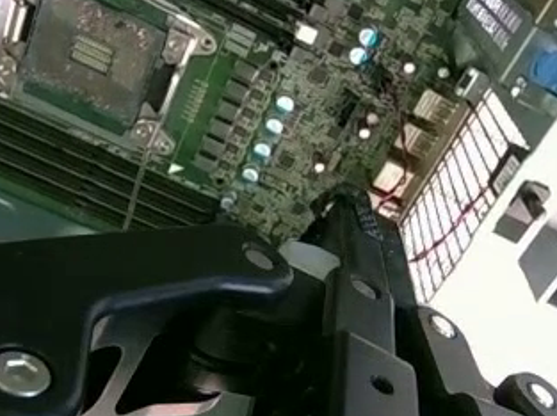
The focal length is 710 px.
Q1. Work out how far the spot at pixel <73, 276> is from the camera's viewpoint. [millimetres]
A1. It's roughly 92 millimetres from the lens.

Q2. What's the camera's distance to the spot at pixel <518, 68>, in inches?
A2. The camera is 8.9 inches from the spot at pixel <518, 68>.

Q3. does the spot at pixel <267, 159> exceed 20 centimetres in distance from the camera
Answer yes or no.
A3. yes

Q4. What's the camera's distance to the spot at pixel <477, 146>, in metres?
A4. Somewhere near 0.278 metres.

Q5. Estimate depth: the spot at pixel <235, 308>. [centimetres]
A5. 10.8 centimetres, roughly.

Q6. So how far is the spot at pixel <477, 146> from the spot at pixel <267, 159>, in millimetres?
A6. Straight line: 119 millimetres.

